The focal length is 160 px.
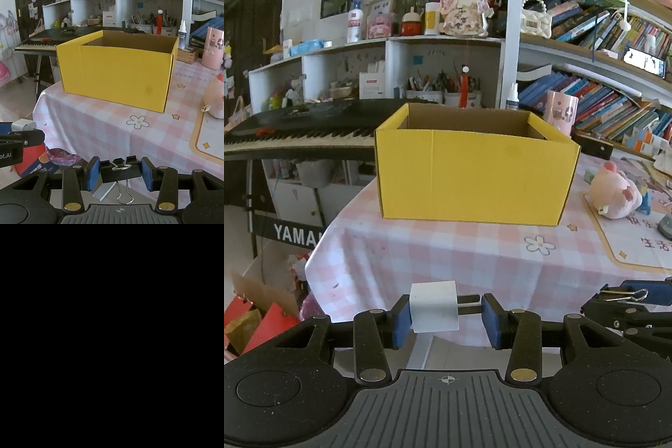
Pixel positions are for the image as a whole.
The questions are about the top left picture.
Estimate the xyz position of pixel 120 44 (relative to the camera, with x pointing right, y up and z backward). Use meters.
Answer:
(0.025, 0.205, -0.459)

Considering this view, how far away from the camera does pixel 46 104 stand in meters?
0.40

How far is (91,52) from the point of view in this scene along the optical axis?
28.2cm

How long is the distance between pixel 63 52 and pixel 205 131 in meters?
0.32

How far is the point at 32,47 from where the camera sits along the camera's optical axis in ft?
2.85

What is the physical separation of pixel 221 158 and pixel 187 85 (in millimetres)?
237

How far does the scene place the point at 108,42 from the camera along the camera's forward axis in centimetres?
46.9

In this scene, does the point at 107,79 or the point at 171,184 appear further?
the point at 107,79

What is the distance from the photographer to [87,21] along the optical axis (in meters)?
1.03

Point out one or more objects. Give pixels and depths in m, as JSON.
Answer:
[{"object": "black binder clip", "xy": [120, 170], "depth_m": 0.126}, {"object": "pink cup", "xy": [213, 47], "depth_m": 0.467}]

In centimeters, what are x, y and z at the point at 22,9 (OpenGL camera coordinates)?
(-127.9, 147.1, -165.4)

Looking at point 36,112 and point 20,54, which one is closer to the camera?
point 36,112

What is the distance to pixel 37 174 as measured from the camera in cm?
8.0

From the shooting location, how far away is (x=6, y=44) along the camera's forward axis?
1832 mm

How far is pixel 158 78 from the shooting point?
26.0 centimetres

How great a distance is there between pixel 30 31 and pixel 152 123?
2209mm

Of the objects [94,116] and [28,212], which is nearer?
[28,212]

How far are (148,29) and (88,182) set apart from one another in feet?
3.09
